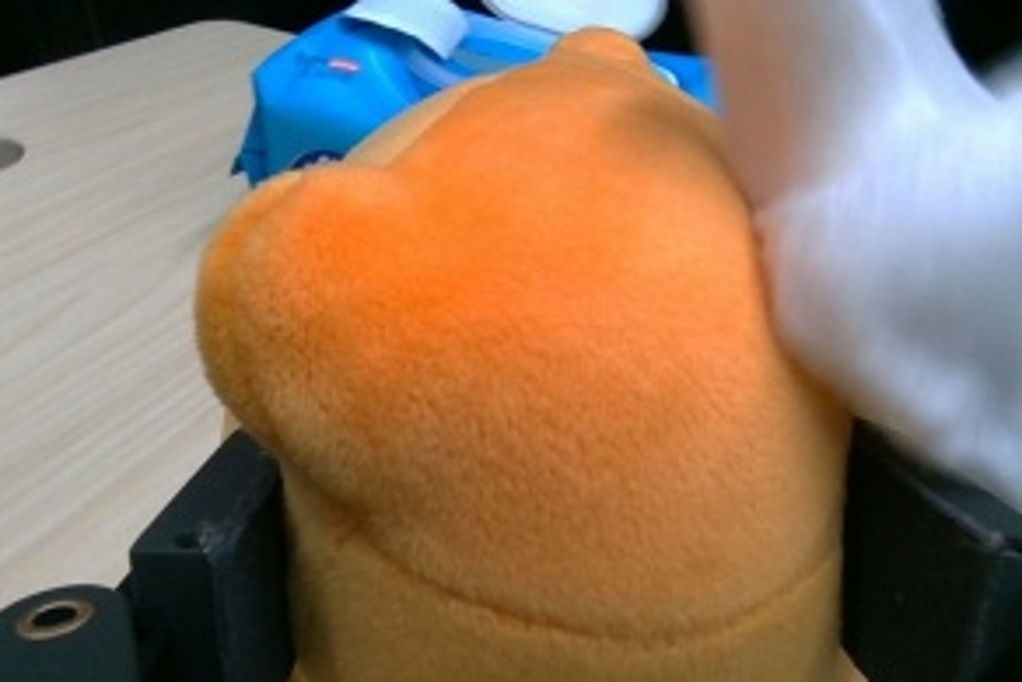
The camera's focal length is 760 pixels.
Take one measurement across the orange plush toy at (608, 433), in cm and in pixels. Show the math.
Real span: about 5.5 cm
Edge pixels: (282, 464), (840, 412)
Span in pixels = sqrt((840 - 282)^2 + (464 - 412)^2) = 560 px
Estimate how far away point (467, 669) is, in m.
0.071
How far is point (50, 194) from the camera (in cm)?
34.0
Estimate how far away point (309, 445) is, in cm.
6.8
